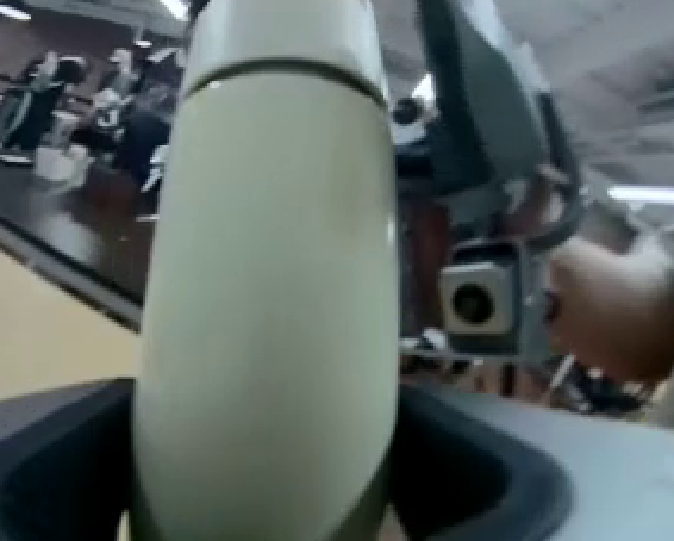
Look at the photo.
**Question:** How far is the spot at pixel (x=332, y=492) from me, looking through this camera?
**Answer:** About 7.4 centimetres from the camera.

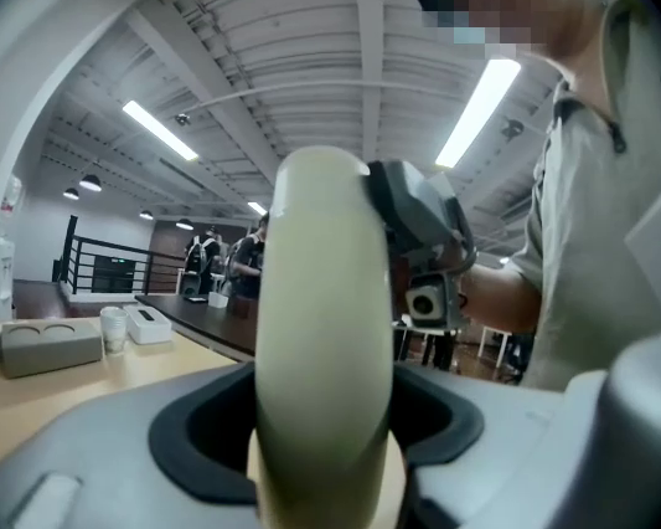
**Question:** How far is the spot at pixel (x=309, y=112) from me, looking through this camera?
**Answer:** About 183.0 centimetres from the camera.

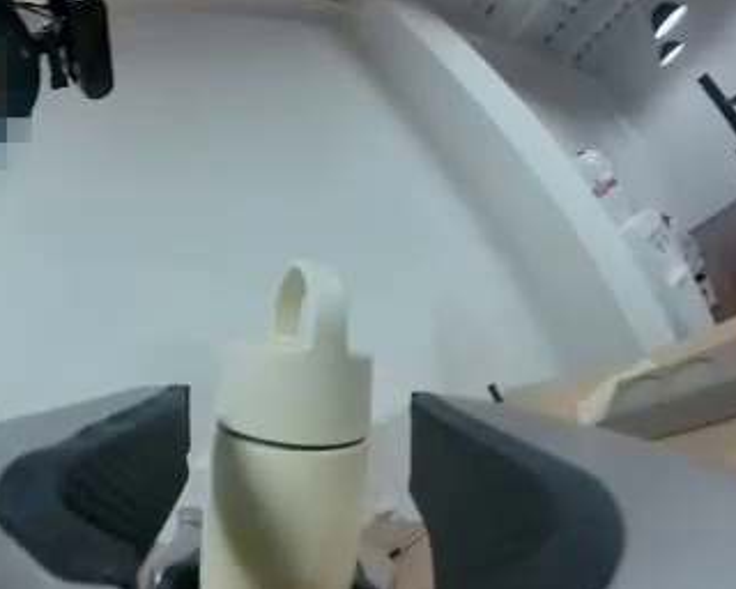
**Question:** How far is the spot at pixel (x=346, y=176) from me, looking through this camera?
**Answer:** About 107.9 centimetres from the camera.

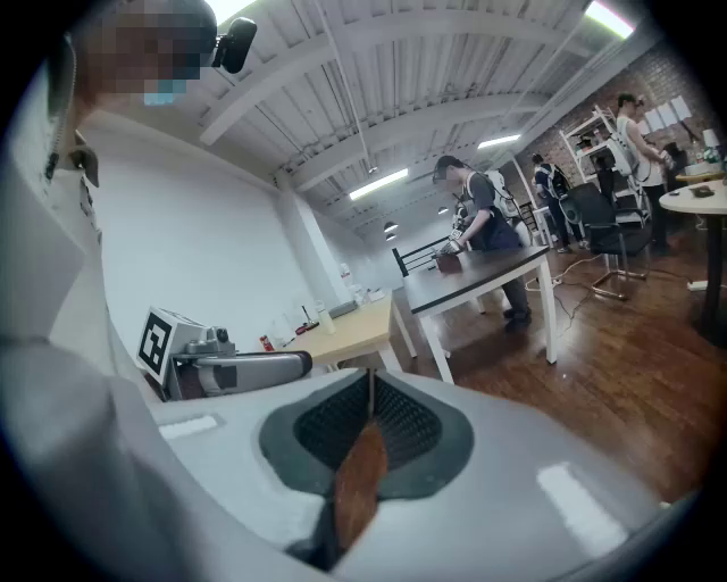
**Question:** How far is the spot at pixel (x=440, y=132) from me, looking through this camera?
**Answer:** About 249.3 centimetres from the camera.

